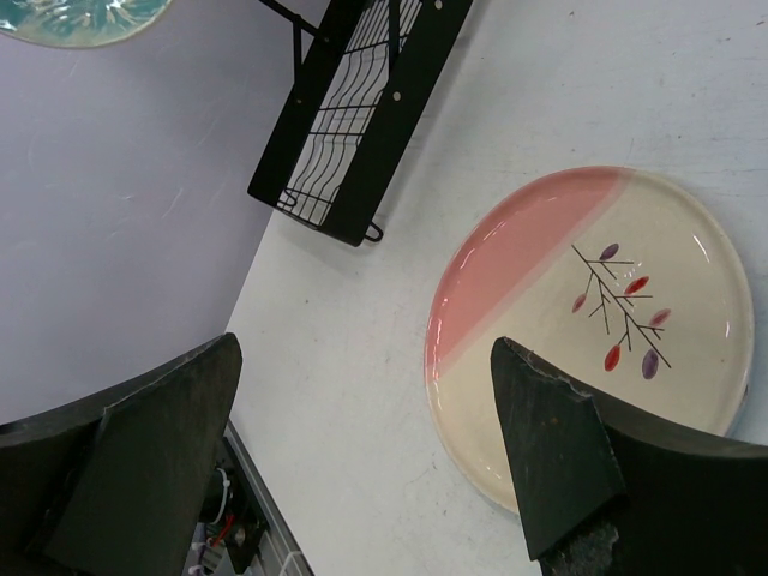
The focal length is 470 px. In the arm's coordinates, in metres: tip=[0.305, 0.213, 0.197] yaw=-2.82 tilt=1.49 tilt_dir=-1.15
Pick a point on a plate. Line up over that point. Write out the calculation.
Plate: at (598, 267)
Where the gripper would land: (632, 441)
Gap right in the image ≈ 0.017 m (measured in the arm's xy plane; from this camera angle, the point appears left of the landing spot)
Gap up in the image ≈ 0.092 m
Image right, in the arm's axes = (cos(yaw), sin(yaw)) = (cos(-2.82), sin(-2.82)) = (-0.949, -0.316)
Image up, in the arm's axes = (-sin(yaw), cos(yaw)) = (0.316, -0.949)
Move = gap right · image right + gap up · image up = 0.017 · (-0.949, -0.316) + 0.092 · (0.316, -0.949) = (0.013, -0.093) m
Target = tip + move = (0.305, 0.213) + (0.013, -0.093) = (0.318, 0.120) m
Distance to move = √(0.013² + (-0.093)²) = 0.094 m
Lined up before moving (within 0.02 m)? 0.094 ≥ 0.02, so no
